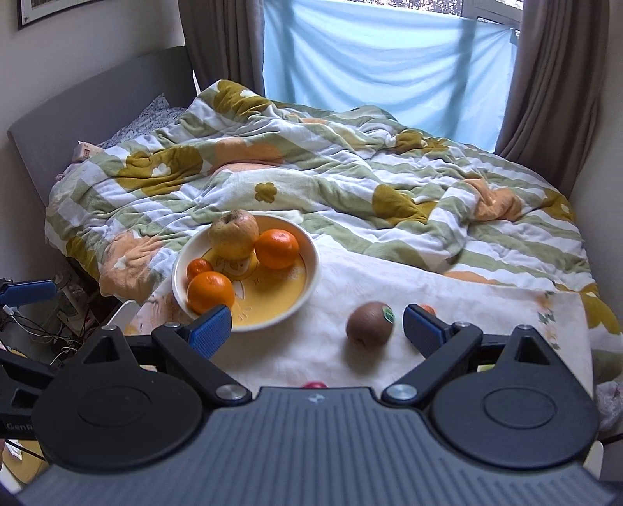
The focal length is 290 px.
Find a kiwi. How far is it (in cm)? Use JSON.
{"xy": [370, 324], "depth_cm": 29.6}
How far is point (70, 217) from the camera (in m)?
0.699
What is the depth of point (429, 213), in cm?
72.2
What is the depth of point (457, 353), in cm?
7.1
